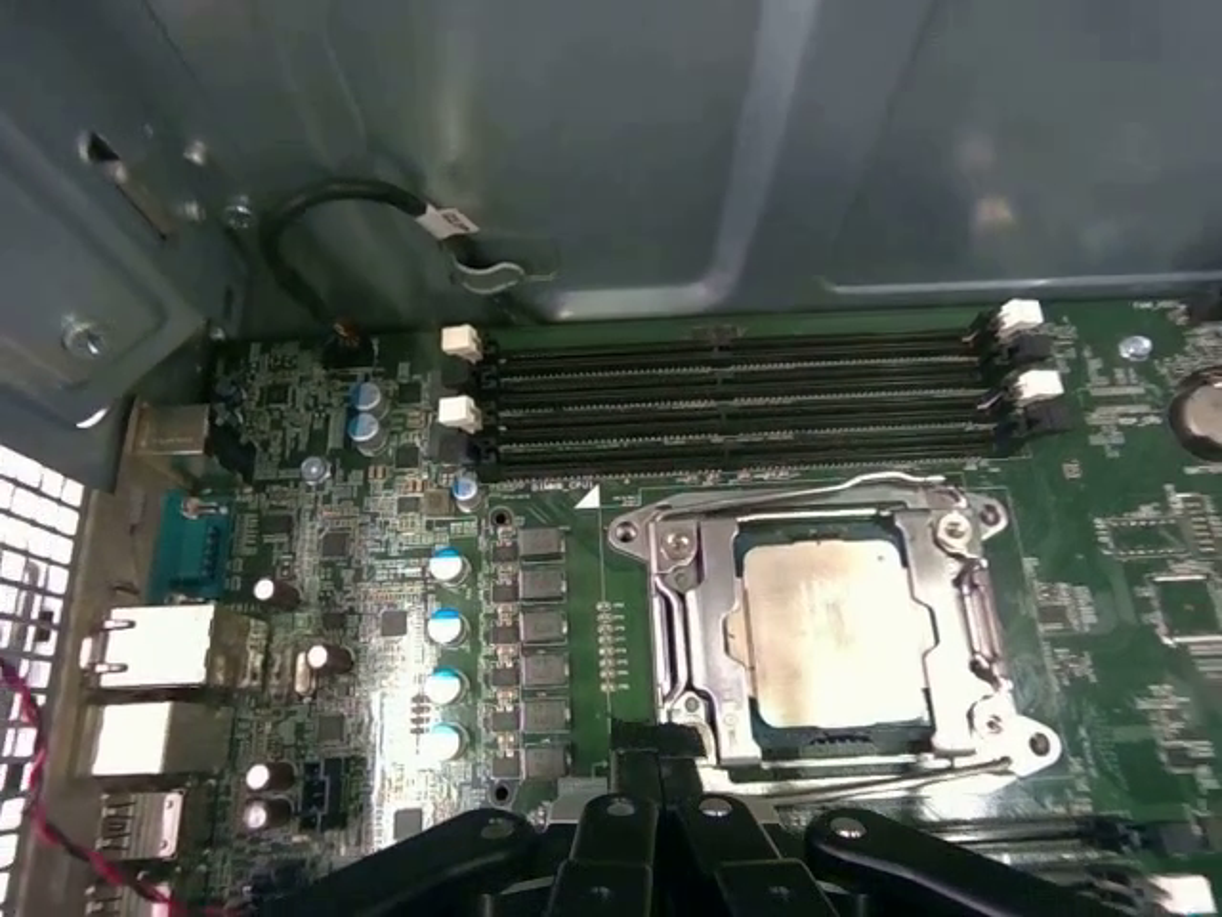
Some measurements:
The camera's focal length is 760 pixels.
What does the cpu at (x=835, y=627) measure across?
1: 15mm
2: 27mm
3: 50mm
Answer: 3: 50mm
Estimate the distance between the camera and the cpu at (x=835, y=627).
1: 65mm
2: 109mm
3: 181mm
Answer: 3: 181mm
